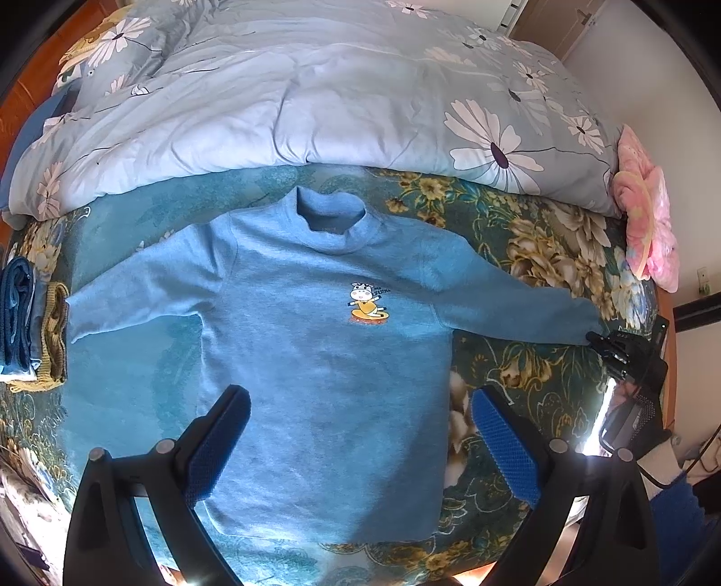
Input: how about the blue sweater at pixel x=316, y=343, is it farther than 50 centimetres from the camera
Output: Nope
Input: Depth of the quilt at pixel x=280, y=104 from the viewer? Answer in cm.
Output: 33.1 centimetres
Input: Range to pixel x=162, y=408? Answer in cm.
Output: 28.5 centimetres
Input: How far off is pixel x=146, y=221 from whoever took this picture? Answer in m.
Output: 0.336 metres
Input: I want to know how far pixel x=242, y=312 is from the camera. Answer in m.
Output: 0.317 metres
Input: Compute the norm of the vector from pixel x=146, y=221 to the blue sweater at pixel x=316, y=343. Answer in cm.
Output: 35.0 centimetres
